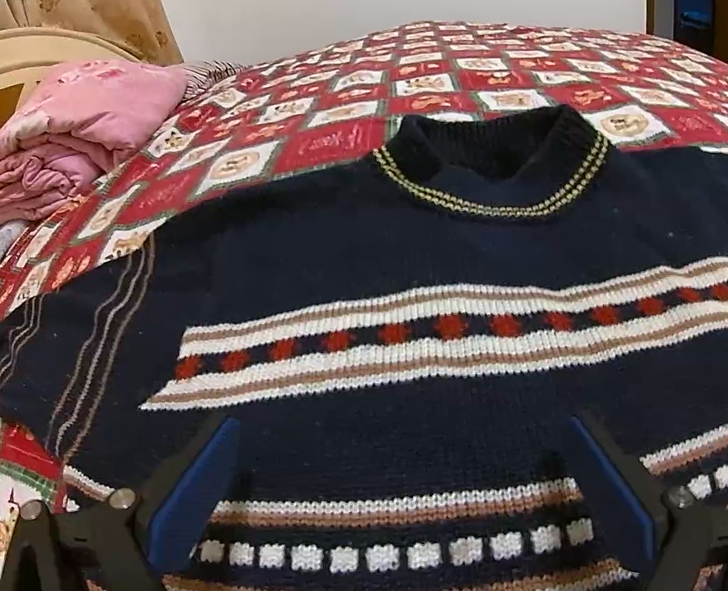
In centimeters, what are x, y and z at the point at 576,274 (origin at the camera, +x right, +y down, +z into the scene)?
(9.9, -1.1, 15.8)

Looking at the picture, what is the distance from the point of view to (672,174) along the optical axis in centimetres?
18.6

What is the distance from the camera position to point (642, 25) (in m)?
1.33

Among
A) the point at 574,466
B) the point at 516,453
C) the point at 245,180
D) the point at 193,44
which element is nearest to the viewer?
the point at 574,466

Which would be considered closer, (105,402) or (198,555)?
(198,555)

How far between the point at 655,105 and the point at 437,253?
0.37 meters

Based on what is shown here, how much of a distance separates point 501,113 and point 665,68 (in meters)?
0.47

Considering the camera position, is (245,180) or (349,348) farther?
(245,180)

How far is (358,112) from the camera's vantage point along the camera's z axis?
0.38 meters

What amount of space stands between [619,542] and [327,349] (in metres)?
0.12

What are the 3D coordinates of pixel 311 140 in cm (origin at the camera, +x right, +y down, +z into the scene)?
(-5.1, -14.5, 33.3)

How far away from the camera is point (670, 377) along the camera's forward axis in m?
0.11

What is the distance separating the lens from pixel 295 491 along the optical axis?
11.4 centimetres

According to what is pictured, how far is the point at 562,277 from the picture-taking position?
6.23 inches

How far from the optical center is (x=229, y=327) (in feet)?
0.58

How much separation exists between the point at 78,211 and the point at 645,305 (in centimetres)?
61.2

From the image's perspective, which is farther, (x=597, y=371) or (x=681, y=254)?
(x=681, y=254)

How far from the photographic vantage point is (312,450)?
12.4 centimetres

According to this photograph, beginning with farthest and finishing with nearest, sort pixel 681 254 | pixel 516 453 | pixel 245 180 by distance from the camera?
pixel 245 180 > pixel 681 254 > pixel 516 453

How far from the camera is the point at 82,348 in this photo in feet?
0.66

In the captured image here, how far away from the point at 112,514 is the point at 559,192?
244 mm

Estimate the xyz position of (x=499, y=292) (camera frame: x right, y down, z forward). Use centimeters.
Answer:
(5.9, -0.2, 15.9)

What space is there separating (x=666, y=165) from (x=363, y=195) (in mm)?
215
